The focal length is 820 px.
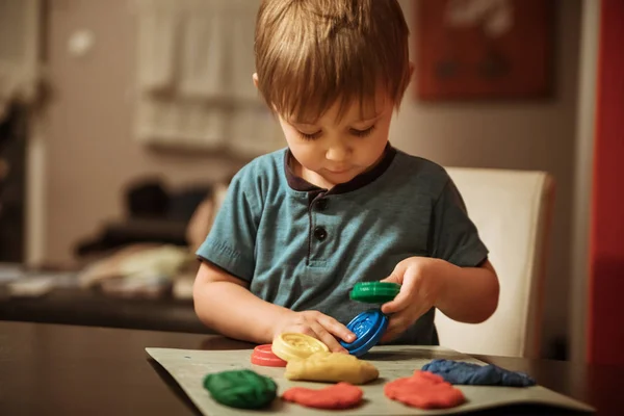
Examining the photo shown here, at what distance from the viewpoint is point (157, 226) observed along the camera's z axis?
3.45 metres

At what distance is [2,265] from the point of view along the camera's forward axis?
3.59 metres

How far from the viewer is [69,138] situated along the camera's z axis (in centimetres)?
473

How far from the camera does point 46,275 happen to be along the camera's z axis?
307cm

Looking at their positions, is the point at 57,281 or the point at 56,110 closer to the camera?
the point at 57,281

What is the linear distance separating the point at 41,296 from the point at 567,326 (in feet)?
8.17

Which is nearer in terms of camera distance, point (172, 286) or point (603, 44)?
point (603, 44)

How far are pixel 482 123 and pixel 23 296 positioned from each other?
2.40m

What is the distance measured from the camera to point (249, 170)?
0.94 metres

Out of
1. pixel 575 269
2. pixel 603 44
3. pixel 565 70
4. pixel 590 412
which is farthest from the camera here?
pixel 565 70

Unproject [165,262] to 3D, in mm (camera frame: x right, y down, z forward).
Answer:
(-513, 192, 2875)

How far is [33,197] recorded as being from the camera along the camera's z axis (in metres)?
4.75

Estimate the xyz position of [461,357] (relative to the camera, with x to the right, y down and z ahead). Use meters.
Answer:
(0.15, 0.15, 0.81)

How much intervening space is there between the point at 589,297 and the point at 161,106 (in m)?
3.47

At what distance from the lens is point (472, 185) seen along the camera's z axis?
1.32 meters

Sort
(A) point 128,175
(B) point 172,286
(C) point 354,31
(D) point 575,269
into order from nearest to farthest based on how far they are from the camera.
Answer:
(C) point 354,31
(D) point 575,269
(B) point 172,286
(A) point 128,175

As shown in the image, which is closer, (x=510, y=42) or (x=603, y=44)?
(x=603, y=44)

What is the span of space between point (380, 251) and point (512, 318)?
1.40 ft

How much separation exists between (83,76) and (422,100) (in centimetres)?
195

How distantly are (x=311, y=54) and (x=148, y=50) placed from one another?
399cm

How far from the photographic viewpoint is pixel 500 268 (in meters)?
1.26

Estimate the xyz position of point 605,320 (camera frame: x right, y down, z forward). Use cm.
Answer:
(54, 21, 151)

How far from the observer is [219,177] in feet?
15.4
